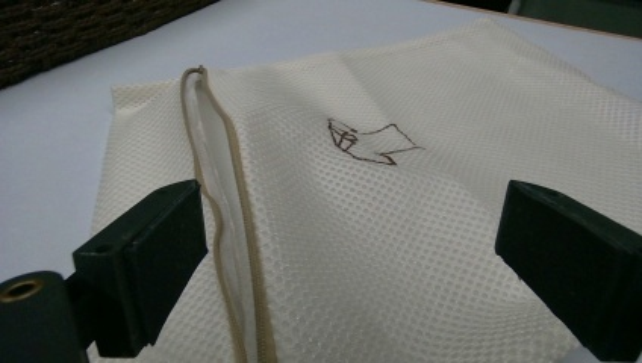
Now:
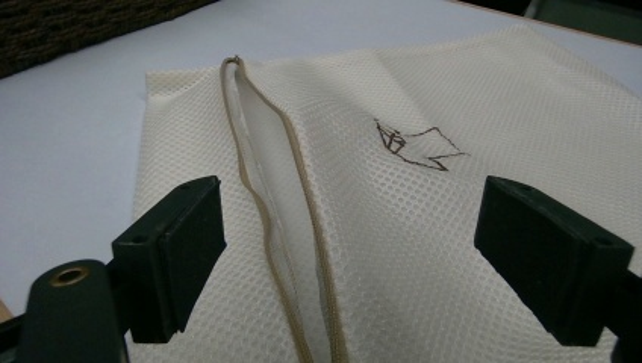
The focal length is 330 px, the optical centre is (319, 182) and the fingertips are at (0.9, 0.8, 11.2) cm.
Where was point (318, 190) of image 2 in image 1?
[254, 189]
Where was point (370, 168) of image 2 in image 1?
[318, 166]
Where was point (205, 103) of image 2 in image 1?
[166, 113]
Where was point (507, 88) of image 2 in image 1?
[468, 81]
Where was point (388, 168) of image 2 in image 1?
[336, 166]
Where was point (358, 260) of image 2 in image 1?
[291, 255]
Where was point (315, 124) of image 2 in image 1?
[259, 127]
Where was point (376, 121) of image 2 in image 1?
[329, 121]
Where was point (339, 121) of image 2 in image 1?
[287, 123]
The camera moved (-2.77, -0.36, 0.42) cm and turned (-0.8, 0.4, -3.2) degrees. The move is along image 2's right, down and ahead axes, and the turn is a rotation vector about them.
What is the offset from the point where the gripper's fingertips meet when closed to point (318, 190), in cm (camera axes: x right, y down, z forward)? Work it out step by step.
In image 1: (254, 189)
Lens distortion: small
Without the rotation = (254, 189) rotated by (0.8, -0.4, 3.2) degrees = (251, 181)
Disparity in x = 251 − 318 = -67 px
Pixels from centre = 251 − 319 = -68 px
Depth = (focal length × move right − pixels from centre × move ahead) / disparity = (330 × (-2.77) − (-68) × 0.42) / (-67) = (-914.1 − (-28.56)) / (-67) = -885.54 / (-67) = 13.2 cm
Right of the camera = (x − centre x) × depth / focal length = (318 − 319) × 13.2 / 330 = 0.0 cm
Down from the camera = (y − centre y) × depth / focal length = (190 − 182) × 13.2 / 330 = 0.3 cm
From the fingertips = (right, down, depth) − fingertips = (0.0, 0.3, 13.2) − (0.9, 0.8, 11.2) = (-0.9, -0.5, 2.0) cm
Between the fingers? no
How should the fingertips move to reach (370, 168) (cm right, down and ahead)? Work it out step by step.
In image 1: (318, 166)
Lens distortion: small
Without the rotation = (318, 166) rotated by (0.8, -0.4, 3.2) degrees = (317, 161)
Disparity in x = 317 − 370 = -53 px
Pixels from centre = 317 − 319 = -2 px
Depth = (focal length × move right − pixels from centre × move ahead) / disparity = (330 × (-2.77) − (-2) × 0.42) / (-53) = (-914.1 − (-0.84)) / (-53) = -913.26 / (-53) = 17.2 cm
Right of the camera = (x − centre x) × depth / focal length = (370 − 319) × 17.2 / 330 = 2.7 cm
Down from the camera = (y − centre y) × depth / focal length = (168 − 182) × 17.2 / 330 = -0.7 cm
From the fingertips = (right, down, depth) − fingertips = (2.7, -0.7, 17.2) − (0.9, 0.8, 11.2) = (1.8, -1.5, 6.0) cm
Between the fingers? no
